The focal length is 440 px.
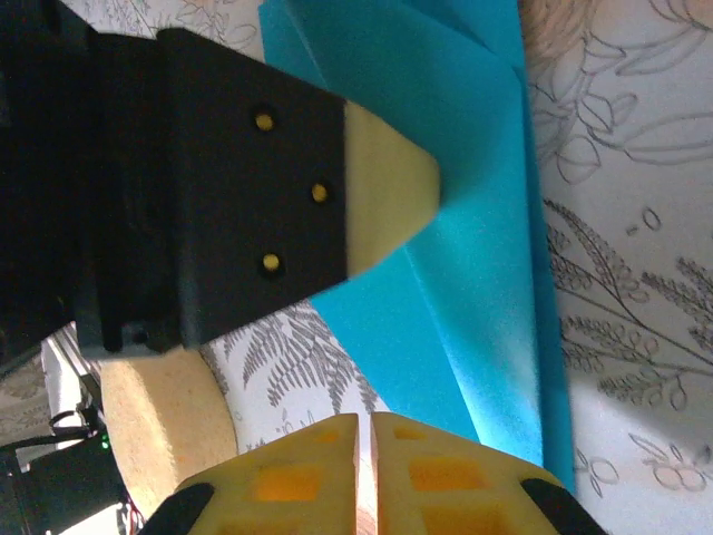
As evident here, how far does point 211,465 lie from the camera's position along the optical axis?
220 millimetres

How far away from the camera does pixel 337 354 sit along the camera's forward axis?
16.1 centimetres

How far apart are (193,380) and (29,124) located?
18.7 cm

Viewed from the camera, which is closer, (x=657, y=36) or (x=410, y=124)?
(x=657, y=36)

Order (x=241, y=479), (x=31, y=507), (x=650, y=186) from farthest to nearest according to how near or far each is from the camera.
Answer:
1. (x=31, y=507)
2. (x=650, y=186)
3. (x=241, y=479)

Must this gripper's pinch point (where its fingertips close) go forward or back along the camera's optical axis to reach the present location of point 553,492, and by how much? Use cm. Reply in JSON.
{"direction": "back", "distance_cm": 3.3}

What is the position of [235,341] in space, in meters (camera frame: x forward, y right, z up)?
(0.212, -0.060, -0.036)

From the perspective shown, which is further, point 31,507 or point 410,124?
point 31,507

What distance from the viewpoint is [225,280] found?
83mm

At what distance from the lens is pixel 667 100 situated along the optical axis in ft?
0.265

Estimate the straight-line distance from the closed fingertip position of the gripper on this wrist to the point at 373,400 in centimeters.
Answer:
5.9

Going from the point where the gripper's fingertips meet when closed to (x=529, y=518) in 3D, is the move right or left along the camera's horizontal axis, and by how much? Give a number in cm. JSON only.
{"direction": "right", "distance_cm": 2.0}

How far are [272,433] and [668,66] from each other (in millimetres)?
196

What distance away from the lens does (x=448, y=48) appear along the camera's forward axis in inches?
4.09

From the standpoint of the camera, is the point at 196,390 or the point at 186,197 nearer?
the point at 186,197

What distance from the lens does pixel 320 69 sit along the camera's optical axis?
5.17 inches

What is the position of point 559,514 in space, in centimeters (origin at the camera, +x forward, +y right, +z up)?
(5.5, 2.6, -3.2)

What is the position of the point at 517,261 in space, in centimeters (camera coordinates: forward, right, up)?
(10.4, 3.8, 0.1)

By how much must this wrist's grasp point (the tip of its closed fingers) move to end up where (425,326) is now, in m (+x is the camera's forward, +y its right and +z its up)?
(0.036, 0.018, 0.018)

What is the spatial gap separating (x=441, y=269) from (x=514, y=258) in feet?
0.069

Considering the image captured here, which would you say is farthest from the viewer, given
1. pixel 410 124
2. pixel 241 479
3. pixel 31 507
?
pixel 31 507

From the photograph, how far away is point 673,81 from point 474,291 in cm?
6.0

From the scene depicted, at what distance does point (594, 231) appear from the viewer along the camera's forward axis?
9.3 cm

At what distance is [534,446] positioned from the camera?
11.0cm

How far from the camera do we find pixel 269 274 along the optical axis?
0.086m

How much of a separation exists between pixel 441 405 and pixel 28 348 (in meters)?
0.103

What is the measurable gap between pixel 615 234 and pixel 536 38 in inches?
1.81
